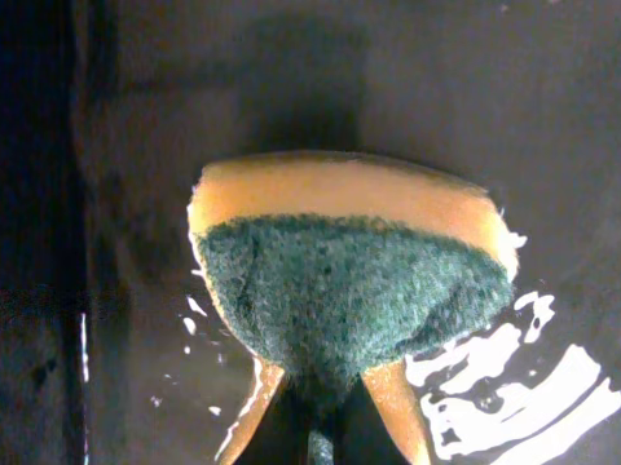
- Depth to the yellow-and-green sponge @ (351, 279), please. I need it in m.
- It's roughly 0.087 m from the lens.
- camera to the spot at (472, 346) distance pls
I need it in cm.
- Close to 10.3 cm.
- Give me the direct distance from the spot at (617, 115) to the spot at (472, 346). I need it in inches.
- About 2.4 in, straight-line.
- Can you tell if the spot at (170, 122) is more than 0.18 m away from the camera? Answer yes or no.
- No.
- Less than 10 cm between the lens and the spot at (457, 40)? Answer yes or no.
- Yes.
